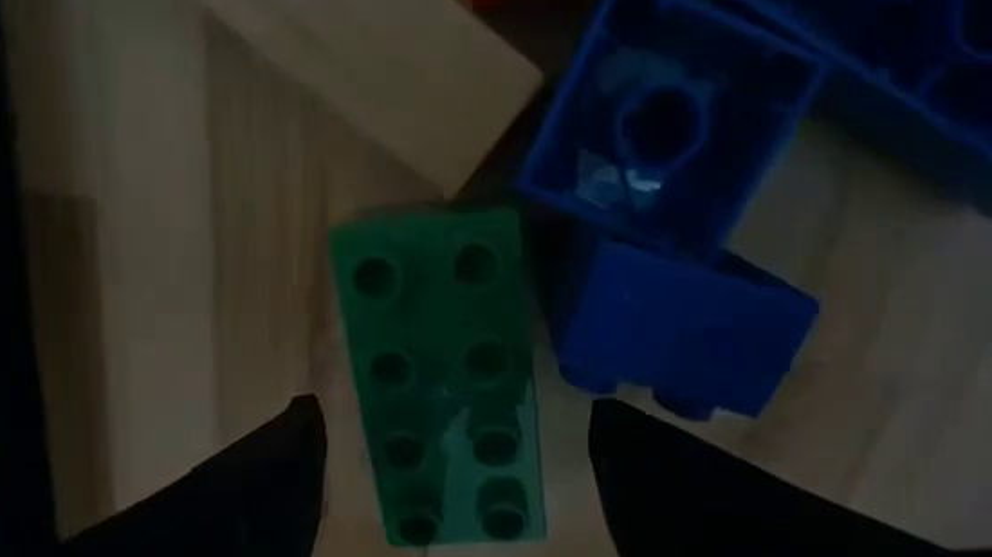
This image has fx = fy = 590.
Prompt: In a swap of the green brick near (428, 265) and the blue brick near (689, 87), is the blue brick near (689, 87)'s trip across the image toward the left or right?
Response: left

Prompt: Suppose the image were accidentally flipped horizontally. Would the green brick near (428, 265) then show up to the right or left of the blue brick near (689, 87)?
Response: right

